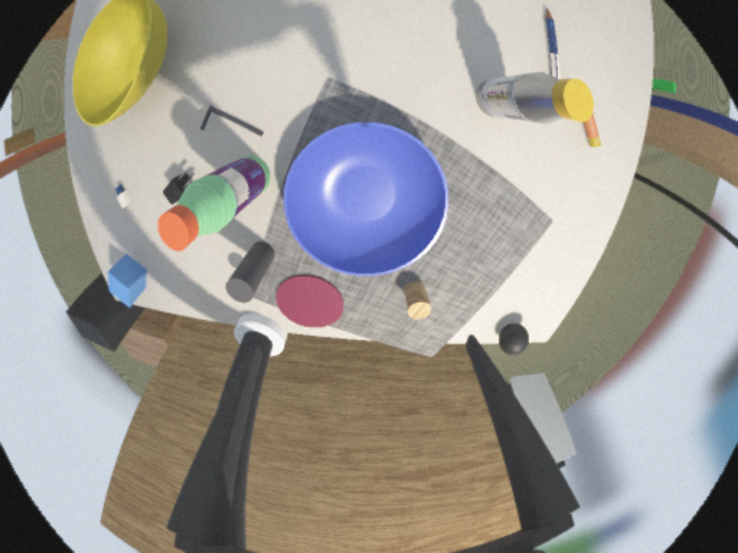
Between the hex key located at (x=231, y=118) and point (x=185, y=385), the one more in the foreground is the hex key located at (x=231, y=118).
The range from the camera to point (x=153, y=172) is 229 mm.
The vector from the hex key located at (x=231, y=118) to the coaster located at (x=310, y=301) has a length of 260 mm.
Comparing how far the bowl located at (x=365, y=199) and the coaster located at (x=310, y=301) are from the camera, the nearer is the bowl.
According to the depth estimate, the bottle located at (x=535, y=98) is 117 mm from the camera.
